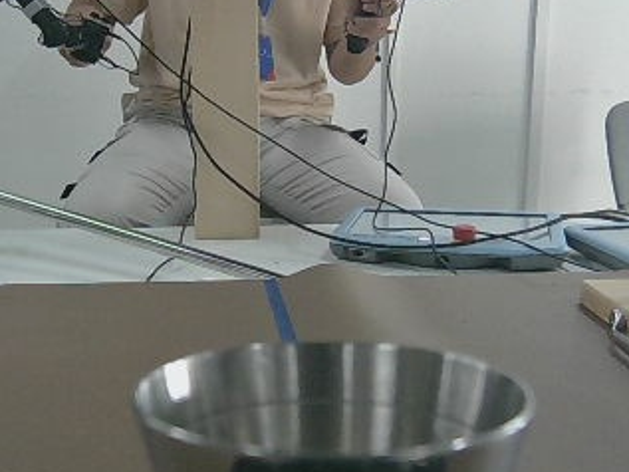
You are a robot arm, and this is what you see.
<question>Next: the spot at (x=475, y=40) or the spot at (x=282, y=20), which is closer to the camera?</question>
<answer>The spot at (x=282, y=20).</answer>
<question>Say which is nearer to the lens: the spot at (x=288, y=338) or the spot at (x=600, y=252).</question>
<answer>The spot at (x=288, y=338).</answer>
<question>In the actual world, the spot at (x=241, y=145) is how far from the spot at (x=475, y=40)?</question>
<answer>1.55 m.</answer>
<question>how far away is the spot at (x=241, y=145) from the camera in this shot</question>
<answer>1.30 m.</answer>
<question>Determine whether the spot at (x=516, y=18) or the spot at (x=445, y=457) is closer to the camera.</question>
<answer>The spot at (x=445, y=457).</answer>
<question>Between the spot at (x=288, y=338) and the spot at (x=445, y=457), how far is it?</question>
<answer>0.39 m.</answer>
